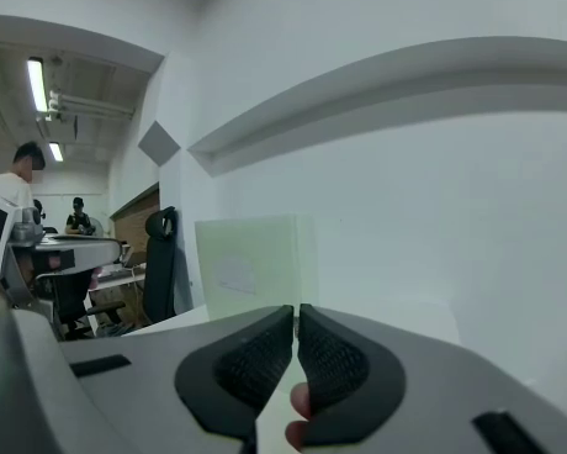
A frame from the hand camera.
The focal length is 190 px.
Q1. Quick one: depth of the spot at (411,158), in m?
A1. 0.46 m.

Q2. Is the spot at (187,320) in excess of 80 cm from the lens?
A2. No.

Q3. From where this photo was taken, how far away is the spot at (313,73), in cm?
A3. 45 cm.

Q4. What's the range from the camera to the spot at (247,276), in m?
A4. 0.28 m.

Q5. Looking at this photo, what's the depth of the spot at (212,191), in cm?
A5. 106 cm.

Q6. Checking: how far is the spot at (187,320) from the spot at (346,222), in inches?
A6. 25 in.

